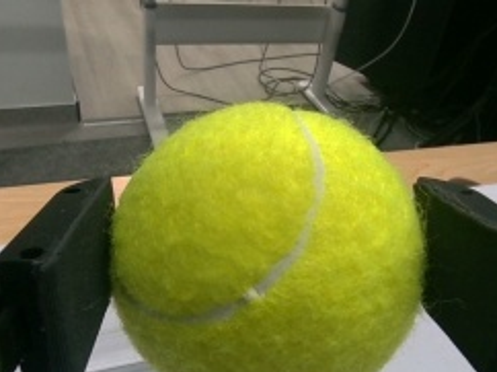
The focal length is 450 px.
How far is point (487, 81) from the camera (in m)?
1.500
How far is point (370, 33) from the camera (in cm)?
186.4
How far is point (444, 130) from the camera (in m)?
1.578
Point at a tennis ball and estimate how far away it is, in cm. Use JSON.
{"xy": [268, 249], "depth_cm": 8.2}
